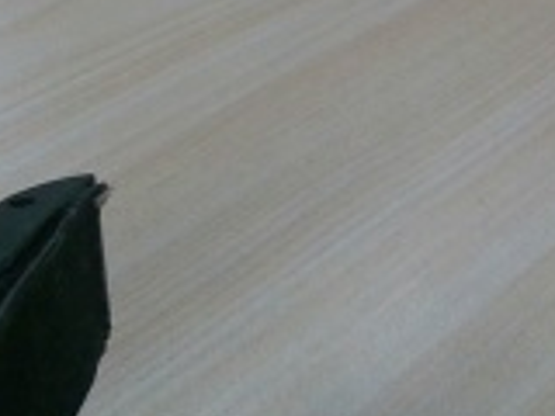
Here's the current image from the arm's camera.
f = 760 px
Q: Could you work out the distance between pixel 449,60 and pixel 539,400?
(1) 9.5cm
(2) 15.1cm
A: 1
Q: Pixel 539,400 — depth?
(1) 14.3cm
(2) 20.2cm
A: 1
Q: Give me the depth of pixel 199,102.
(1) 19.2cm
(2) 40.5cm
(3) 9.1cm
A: 1
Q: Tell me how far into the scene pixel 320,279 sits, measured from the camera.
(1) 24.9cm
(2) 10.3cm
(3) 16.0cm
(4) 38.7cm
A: 3
